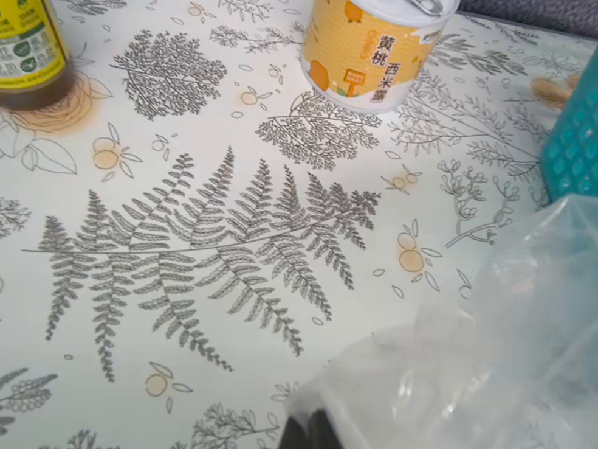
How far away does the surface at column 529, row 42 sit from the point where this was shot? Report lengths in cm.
~31.5 cm.
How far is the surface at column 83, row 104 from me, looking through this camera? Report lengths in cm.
~20.4 cm.
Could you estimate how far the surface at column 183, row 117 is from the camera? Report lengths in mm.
~215 mm.
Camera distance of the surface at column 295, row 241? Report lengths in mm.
~197 mm.
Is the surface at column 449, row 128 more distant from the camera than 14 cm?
Yep.
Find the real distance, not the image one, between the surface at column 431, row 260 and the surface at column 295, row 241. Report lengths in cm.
~7.0 cm.
